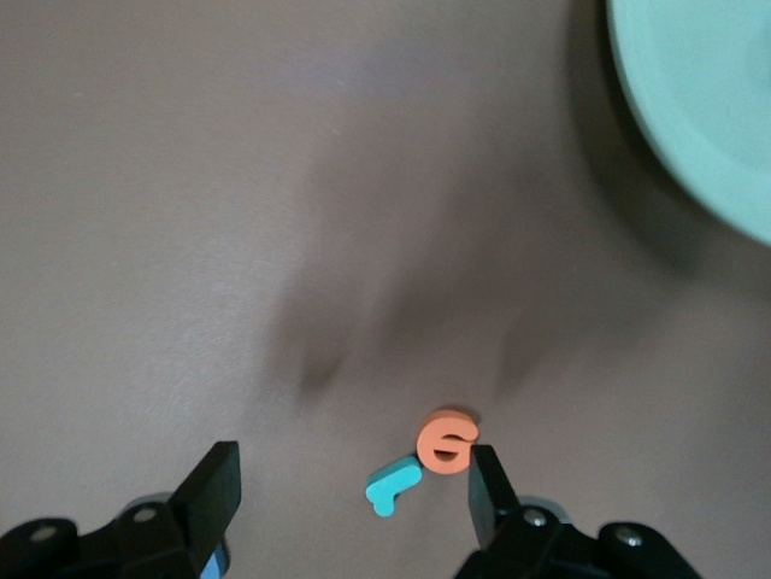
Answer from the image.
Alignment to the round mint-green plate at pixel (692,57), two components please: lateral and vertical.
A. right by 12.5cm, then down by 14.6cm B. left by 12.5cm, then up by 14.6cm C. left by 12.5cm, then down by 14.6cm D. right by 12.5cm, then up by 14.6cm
D

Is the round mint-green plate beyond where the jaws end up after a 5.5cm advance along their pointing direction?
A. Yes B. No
B

